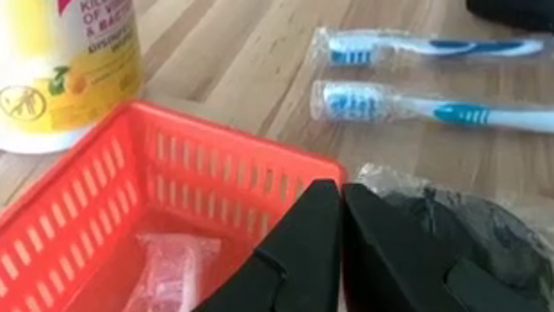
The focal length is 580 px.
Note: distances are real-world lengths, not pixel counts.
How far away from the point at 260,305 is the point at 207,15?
40.2 centimetres

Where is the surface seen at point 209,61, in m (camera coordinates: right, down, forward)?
(-0.046, -0.065, 0.395)

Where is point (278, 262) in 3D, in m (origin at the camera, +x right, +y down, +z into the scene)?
(0.000, 0.013, 0.073)

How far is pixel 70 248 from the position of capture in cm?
25.2

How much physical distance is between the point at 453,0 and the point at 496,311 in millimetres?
449

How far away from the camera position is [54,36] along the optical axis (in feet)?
0.91

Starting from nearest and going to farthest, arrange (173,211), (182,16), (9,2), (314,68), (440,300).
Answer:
1. (440,300)
2. (9,2)
3. (173,211)
4. (314,68)
5. (182,16)

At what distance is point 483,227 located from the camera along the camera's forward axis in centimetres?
27.5

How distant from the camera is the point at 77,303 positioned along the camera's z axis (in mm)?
254

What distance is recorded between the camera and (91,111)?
0.32m

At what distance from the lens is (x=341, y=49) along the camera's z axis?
15.28 inches

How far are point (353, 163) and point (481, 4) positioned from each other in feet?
0.65

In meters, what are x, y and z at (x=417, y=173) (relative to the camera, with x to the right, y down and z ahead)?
(0.078, 0.009, 0.320)

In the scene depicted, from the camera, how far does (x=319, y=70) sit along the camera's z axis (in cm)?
39.1

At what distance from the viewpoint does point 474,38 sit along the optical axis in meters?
0.43

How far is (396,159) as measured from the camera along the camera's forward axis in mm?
328

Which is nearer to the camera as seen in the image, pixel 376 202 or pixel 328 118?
pixel 376 202

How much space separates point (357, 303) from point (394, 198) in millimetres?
205

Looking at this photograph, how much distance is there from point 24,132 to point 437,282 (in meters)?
0.29

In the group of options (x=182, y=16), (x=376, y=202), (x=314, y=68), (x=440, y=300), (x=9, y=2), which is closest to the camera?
(x=440, y=300)

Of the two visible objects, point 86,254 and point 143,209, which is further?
point 143,209

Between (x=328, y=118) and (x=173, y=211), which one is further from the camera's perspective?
(x=328, y=118)

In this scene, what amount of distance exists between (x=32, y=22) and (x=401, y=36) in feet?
0.81
